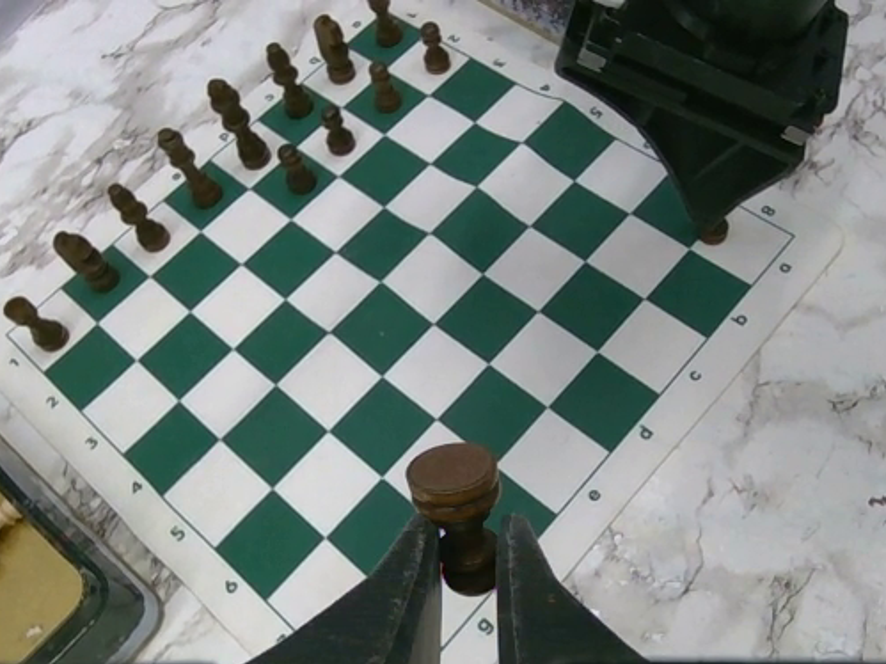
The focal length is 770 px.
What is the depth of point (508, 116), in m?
0.435
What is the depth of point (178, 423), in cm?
37.8
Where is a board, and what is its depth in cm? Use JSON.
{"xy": [478, 297], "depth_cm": 38.7}
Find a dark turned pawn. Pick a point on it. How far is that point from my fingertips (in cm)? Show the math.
Where the fingertips would meet: at (472, 533), depth ≈ 14.9 cm
Dark turned pawn: at (453, 471), depth ≈ 13.3 cm
Forward = object depth - fingertip depth = 13.3 - 14.9 = -1.6 cm
Right of the fingertips ≈ -0.2 cm
Down from the fingertips ≈ -1.3 cm
Distance = sqrt(forward^2 + right^2 + down^2) = sqrt((-1.6)^2 + (-0.2)^2 + (-1.3)^2) = 2.1 cm
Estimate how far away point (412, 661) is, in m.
0.080
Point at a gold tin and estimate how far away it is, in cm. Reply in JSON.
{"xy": [77, 616], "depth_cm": 29.1}
